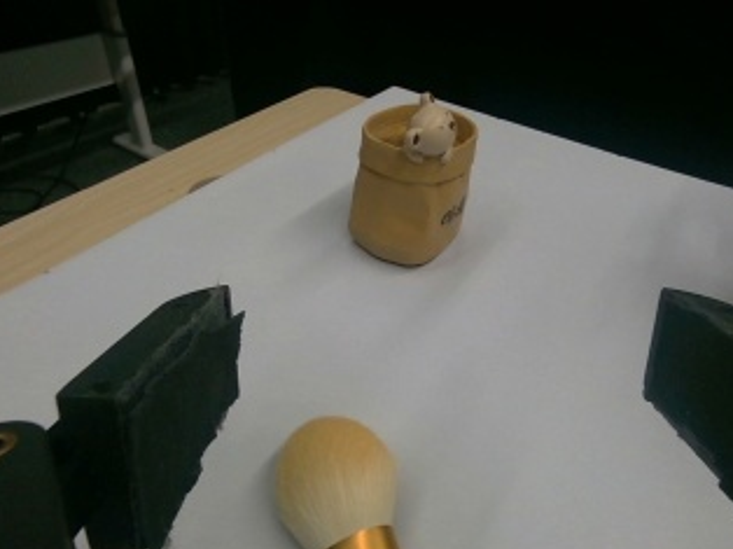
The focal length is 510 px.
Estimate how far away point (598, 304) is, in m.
0.318
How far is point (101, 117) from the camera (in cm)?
194.5
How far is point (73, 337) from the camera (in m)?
0.263
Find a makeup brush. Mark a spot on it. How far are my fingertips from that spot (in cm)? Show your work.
Where the fingertips would meet: pixel (440, 314), depth ≈ 11.4 cm
Makeup brush: pixel (337, 466), depth ≈ 18.9 cm
Ahead = object depth - fingertip depth = 18.9 - 11.4 = 7.5 cm
Right of the fingertips ≈ -3.2 cm
Down from the fingertips ≈ 6.2 cm
Total distance = √(ahead² + right² + down²) = √(7.5² + (-3.2)² + 6.2²) = 10.2 cm
